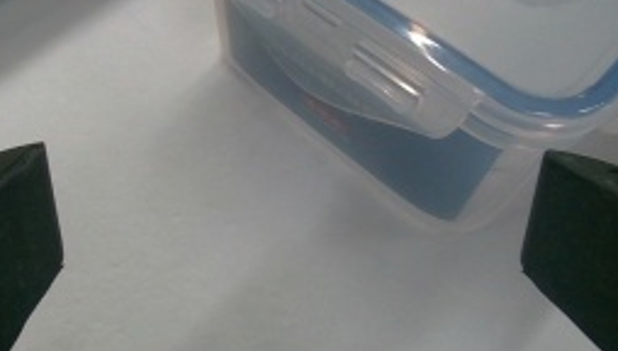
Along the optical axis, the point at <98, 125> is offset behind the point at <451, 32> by 6.1 centimetres.
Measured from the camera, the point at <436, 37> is 11.7 centimetres away.
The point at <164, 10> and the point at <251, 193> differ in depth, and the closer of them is the point at <251, 193>.
